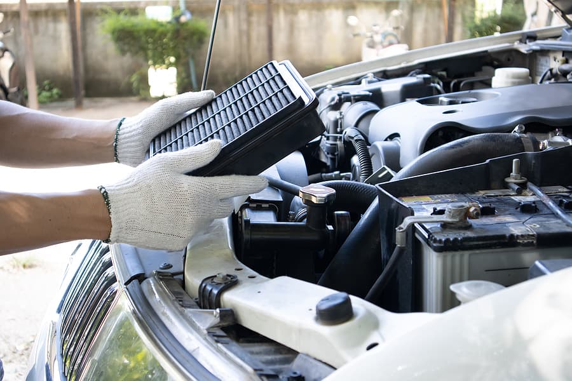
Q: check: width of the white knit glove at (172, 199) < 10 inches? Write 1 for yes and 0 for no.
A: 1
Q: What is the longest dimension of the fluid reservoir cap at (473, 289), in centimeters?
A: 5.3 centimeters
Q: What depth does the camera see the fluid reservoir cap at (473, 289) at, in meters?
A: 0.965 meters
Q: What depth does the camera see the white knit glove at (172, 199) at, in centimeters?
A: 123.1 centimeters
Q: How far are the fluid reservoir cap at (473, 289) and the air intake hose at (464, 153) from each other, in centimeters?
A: 37.7 centimeters
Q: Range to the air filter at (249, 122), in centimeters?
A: 128.7 centimeters
